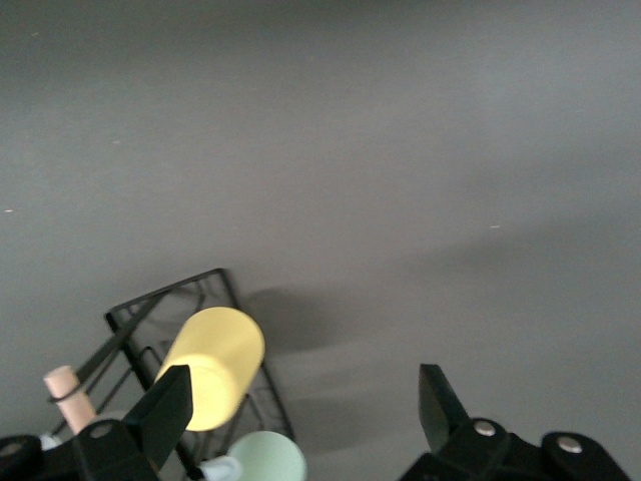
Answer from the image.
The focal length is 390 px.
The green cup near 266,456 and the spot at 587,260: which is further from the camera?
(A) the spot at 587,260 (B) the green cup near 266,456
A

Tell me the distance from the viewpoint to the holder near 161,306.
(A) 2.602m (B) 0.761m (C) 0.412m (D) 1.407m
C

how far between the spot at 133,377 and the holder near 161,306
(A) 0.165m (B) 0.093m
B

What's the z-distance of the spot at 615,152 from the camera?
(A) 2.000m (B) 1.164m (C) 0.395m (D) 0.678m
C

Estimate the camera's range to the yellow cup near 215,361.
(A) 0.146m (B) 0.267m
B

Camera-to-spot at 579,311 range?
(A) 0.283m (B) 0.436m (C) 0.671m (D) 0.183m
B

